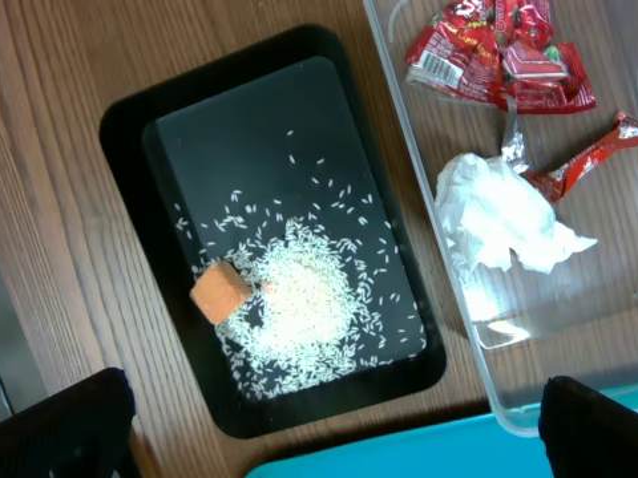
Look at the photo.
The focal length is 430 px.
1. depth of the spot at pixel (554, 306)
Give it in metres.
~0.328m.
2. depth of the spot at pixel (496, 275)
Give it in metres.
~0.330m.
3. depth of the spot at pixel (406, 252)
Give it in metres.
~0.334m.
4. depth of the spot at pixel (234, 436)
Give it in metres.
~0.332m.
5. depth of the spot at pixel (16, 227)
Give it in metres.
~0.378m.
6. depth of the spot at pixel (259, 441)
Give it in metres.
~0.377m.
